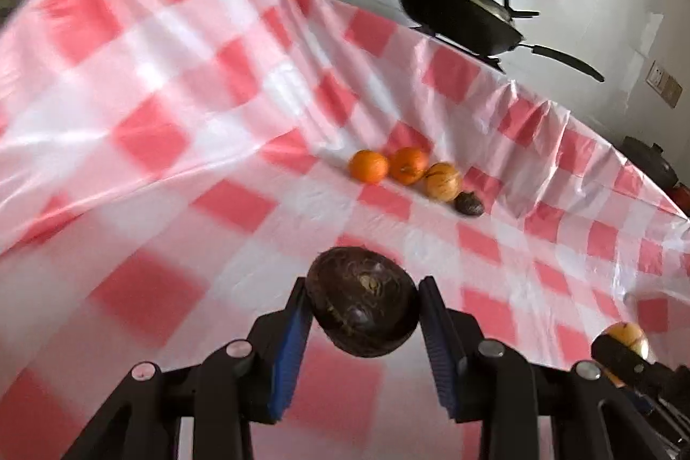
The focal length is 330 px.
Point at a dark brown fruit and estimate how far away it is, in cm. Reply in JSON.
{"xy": [362, 301], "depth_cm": 10.9}
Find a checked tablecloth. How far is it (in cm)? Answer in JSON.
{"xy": [154, 109], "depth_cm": 21.0}
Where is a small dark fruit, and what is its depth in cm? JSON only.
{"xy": [469, 203], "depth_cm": 39.1}
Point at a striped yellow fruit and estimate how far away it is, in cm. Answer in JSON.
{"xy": [443, 181], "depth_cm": 37.6}
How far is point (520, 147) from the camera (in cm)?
39.1
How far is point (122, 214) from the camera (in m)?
0.188
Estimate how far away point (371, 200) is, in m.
0.339
